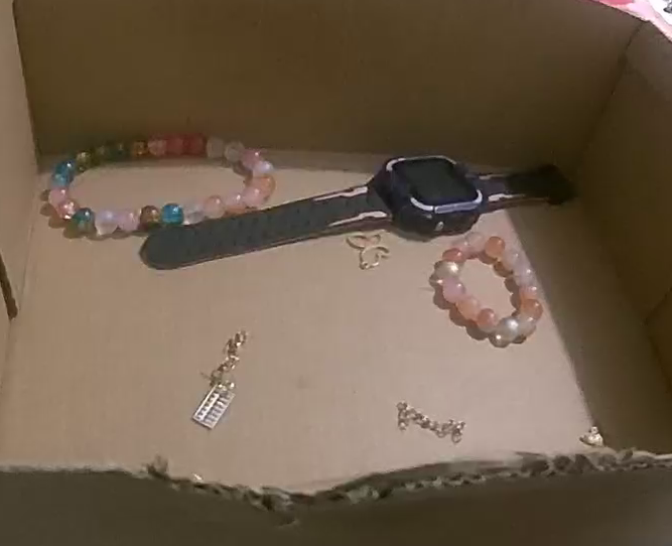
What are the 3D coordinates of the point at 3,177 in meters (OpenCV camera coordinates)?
(-0.116, -0.039, 0.200)

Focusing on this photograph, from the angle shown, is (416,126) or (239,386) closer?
(239,386)

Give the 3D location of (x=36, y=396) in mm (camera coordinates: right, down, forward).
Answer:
(-102, 41, 193)

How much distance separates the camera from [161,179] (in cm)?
27.3

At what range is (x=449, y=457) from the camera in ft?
0.70

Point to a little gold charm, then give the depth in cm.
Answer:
(221, 390), 21.1 cm

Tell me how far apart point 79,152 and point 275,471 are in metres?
0.17

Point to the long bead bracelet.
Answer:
(159, 184)

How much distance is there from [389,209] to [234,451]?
0.14 m

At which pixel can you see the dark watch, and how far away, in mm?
(364, 209), 283 mm

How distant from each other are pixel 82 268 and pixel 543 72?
0.782 ft

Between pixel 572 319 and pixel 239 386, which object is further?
pixel 572 319

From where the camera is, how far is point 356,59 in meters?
0.27

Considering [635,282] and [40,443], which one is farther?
[635,282]

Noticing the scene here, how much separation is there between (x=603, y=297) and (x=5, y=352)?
0.887 feet

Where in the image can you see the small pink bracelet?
(487, 289)

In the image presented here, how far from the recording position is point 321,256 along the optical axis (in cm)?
26.3

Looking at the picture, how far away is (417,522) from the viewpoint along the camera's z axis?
0.348ft

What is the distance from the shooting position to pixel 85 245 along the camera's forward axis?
241 mm

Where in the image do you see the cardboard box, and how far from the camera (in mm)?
(63, 528), 89 mm

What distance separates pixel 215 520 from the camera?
0.09 metres

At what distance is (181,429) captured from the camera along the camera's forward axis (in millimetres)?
197
